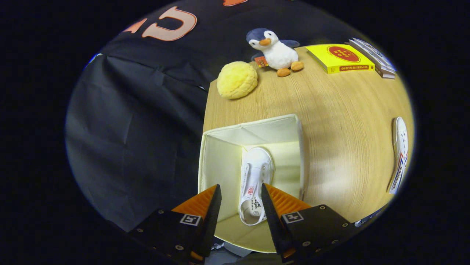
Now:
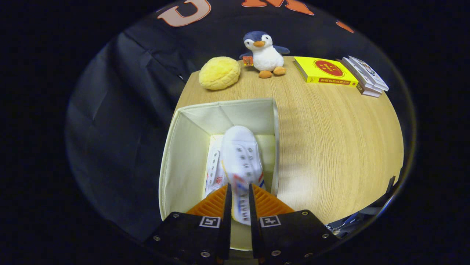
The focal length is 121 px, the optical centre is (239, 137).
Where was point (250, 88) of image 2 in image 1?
[273, 91]
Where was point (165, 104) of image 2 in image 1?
[194, 115]
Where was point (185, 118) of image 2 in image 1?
[213, 139]
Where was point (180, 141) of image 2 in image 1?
[212, 161]
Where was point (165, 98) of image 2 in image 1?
[192, 110]
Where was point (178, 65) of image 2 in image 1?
[194, 77]
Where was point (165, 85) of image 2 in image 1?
[188, 99]
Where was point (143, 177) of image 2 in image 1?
[184, 188]
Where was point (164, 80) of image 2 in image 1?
[186, 93]
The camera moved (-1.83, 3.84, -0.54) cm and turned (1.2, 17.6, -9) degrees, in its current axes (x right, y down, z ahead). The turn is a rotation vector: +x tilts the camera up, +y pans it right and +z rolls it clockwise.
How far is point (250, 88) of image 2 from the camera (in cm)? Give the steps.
Same point in image 1: (273, 91)
Lens distortion: too large to triangulate
Depth ≈ 40.3 cm
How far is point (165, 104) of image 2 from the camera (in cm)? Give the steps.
Same point in image 1: (194, 115)
Lens distortion: too large to triangulate
Depth ≈ 73.8 cm
